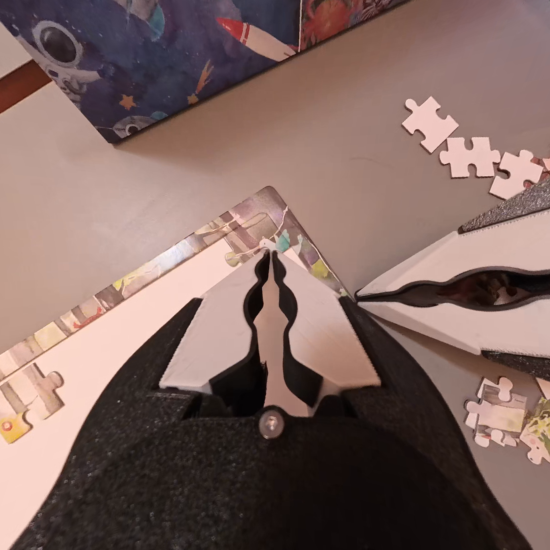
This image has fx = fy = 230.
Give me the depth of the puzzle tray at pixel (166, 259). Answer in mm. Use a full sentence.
The puzzle tray at pixel (166, 259) has a depth from the camera of 151mm.
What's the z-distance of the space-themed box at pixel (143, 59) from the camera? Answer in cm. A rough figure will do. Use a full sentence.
The space-themed box at pixel (143, 59) is at a depth of 13cm.
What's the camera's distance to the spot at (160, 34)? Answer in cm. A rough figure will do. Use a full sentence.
Relative to the camera, the spot at (160, 34) sits at a depth of 12cm.
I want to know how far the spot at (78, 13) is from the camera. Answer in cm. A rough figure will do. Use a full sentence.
From where the picture was taken, the spot at (78, 13) is about 10cm away.
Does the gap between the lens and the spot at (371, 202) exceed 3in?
yes
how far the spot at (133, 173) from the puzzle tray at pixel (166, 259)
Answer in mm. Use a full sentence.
The segment joining the spot at (133, 173) and the puzzle tray at pixel (166, 259) has a length of 63mm.
